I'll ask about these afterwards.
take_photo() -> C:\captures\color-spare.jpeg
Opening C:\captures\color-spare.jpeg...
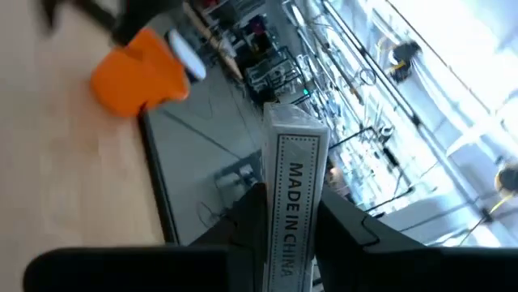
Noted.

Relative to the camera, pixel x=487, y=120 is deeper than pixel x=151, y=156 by 2.6 metres.
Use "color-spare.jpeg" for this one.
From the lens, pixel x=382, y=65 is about 4.4 metres away.
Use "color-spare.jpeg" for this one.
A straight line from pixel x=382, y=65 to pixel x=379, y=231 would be 5.0 metres long.
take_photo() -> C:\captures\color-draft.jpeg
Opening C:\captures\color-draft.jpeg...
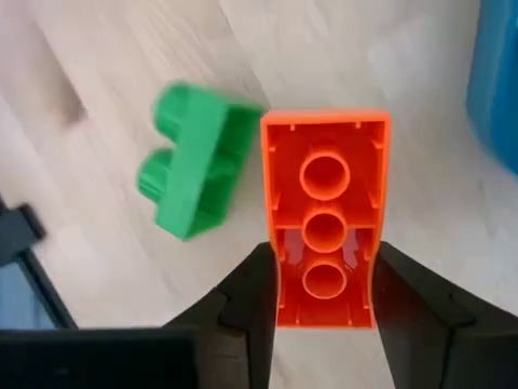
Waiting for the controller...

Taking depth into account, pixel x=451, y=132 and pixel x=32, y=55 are 0.2 metres apart.
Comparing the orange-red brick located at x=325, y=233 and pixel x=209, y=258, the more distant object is pixel x=209, y=258.
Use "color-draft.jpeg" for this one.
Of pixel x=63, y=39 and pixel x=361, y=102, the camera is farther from pixel x=63, y=39.
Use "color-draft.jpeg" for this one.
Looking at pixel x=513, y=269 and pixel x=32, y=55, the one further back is pixel x=32, y=55.
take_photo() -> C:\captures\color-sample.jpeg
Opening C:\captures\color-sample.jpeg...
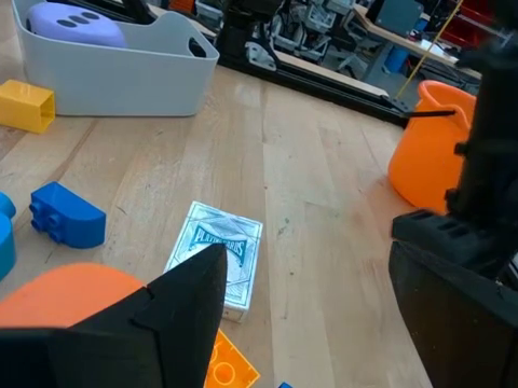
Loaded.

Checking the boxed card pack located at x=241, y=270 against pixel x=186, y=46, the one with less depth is the boxed card pack located at x=241, y=270.
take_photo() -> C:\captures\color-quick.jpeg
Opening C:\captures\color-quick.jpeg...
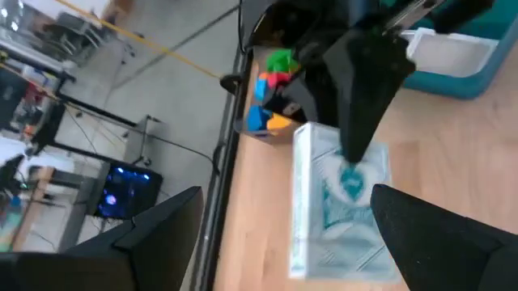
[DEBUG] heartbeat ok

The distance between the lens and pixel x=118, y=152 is 3.1 metres.
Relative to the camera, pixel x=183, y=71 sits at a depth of 3.0 metres.
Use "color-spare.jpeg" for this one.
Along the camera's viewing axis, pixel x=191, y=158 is 2.7 metres out.
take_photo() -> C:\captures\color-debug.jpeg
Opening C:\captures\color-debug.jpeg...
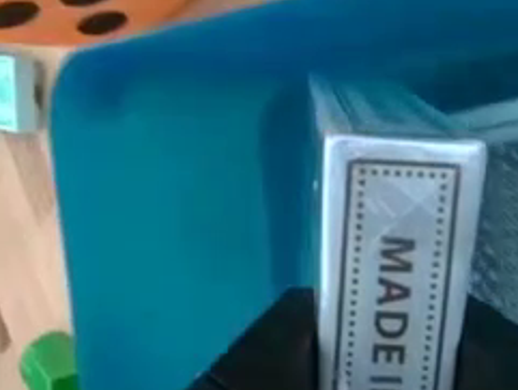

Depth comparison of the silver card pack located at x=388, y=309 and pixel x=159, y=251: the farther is pixel x=159, y=251.
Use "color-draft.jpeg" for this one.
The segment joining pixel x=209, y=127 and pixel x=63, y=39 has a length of 0.1 metres.
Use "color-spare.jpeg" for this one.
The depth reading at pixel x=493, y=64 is 2.9 metres.
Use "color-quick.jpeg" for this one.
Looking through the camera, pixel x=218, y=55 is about 2.6 metres away.
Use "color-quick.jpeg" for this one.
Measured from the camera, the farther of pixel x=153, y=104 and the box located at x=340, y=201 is pixel x=153, y=104.
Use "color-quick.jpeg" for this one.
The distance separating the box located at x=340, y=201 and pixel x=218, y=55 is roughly 2.6 metres.
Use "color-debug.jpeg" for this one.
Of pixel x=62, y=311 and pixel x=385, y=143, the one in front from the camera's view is pixel x=385, y=143.
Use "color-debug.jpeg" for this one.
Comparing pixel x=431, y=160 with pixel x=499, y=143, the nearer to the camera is pixel x=431, y=160.
